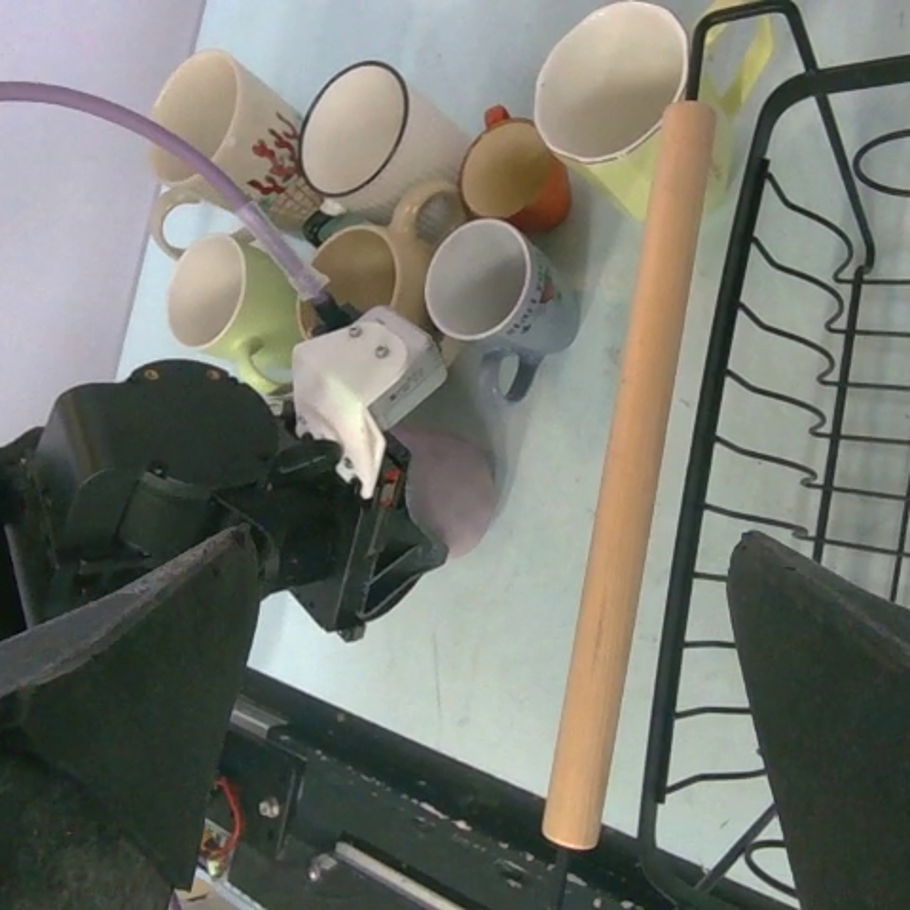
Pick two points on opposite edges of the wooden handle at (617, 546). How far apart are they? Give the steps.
Actual size ≈ 24.7 cm
Edge pixels: (568, 846), (692, 103)
Size in pixels = √((692 − 568)² + (846 − 103)²) = 753 px
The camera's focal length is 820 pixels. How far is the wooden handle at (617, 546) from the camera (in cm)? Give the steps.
Depth = focal length × actual size / size in pixels = 820 × 24.7 / 753 = 26.9 cm
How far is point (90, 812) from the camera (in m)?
0.087
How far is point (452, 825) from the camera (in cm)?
50.5
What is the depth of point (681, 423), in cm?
46.8
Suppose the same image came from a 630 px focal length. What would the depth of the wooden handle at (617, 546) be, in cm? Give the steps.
Depth = focal length × actual size / size in pixels = 630 × 24.7 / 753 = 20.7 cm
